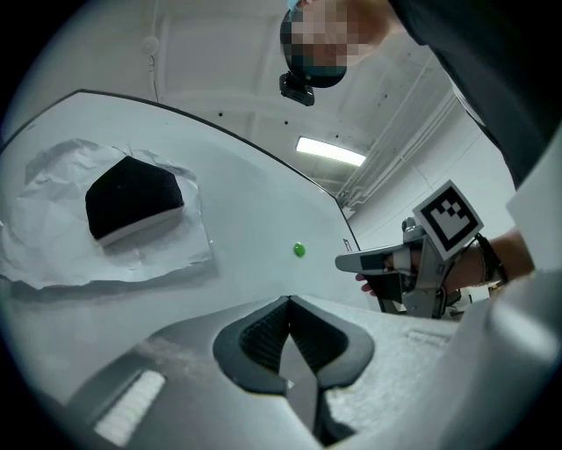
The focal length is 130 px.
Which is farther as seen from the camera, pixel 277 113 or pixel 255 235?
pixel 277 113

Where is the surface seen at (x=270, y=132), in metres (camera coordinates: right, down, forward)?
(-0.247, -1.713, 2.055)

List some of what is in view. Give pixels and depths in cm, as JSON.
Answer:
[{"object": "green magnet", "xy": [300, 250], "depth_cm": 28.1}]

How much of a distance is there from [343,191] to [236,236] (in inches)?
126.96

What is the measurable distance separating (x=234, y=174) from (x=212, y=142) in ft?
0.38

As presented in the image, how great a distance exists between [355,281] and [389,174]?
3.02 meters

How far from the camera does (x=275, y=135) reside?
212.5 centimetres

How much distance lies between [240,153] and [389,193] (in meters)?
3.53

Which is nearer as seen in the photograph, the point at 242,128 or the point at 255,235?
the point at 255,235

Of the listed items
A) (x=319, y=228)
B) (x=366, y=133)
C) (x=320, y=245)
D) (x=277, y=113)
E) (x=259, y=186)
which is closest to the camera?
(x=259, y=186)

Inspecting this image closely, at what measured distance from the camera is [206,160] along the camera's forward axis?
0.23 m

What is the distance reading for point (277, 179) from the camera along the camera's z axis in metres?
0.39

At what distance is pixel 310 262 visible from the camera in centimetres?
29.1

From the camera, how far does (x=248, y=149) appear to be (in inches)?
14.66

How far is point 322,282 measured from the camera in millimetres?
283

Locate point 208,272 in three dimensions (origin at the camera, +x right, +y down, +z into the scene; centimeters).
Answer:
(-9.4, 5.5, 14.6)

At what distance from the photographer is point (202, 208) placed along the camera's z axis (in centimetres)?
18.2

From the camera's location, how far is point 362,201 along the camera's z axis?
9.886 feet
